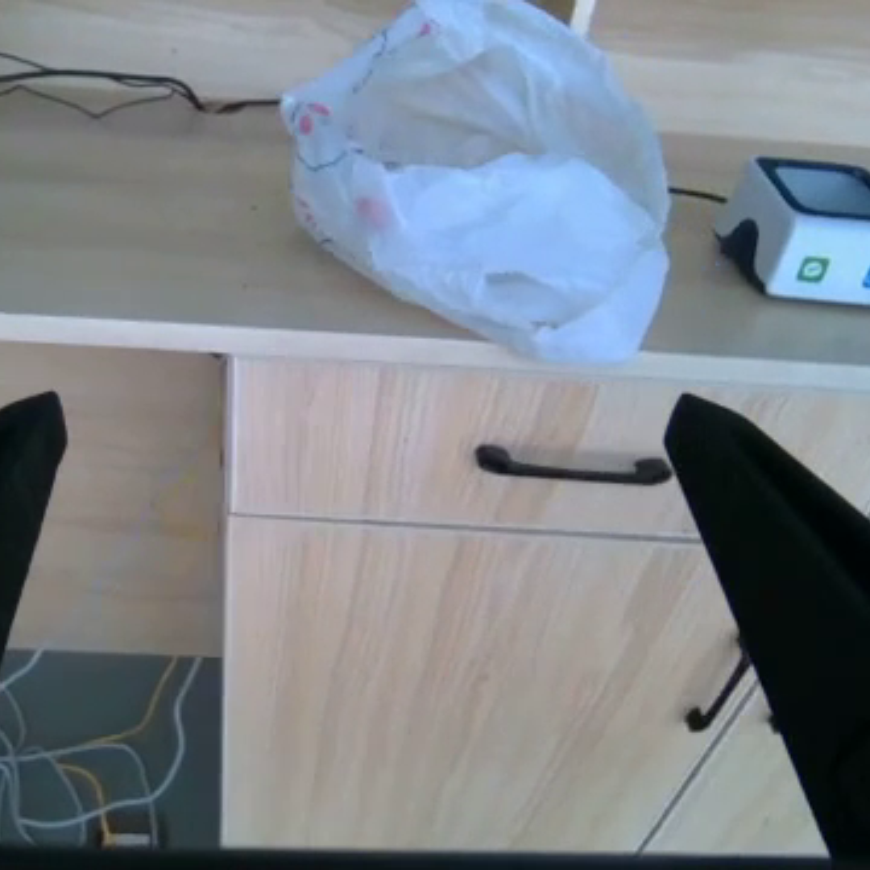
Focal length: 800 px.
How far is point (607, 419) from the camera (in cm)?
51.2
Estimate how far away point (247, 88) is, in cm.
82.9
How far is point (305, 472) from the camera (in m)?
0.536
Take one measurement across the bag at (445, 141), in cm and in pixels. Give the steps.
Real span ≈ 23.7 cm
Endpoints: (316, 80), (663, 244)
Span in the image = √((663 - 316)² + (244 - 80)²) = 384 px
